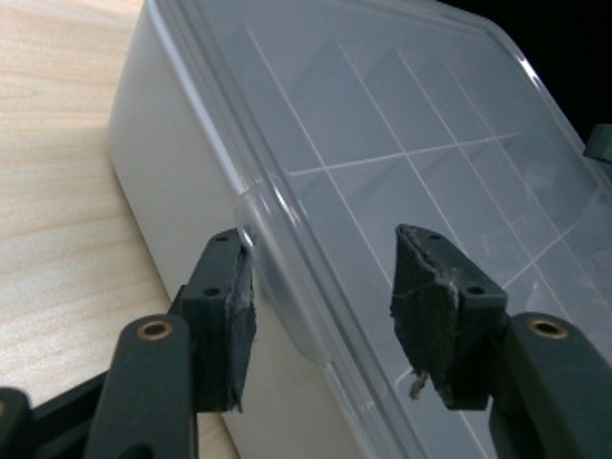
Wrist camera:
**Question:** The spot at [123, 138] is further than the spot at [492, 375] by how much in m?
**Answer:** approximately 0.08 m

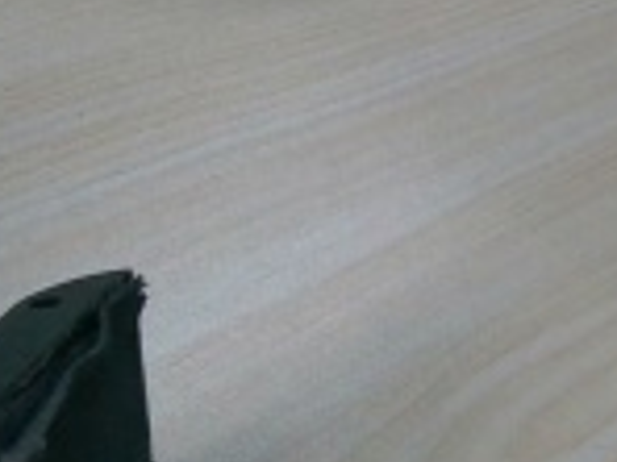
**Question:** The spot at [431, 10] is further than the spot at [52, 364] by how much in m?
**Answer:** approximately 0.12 m

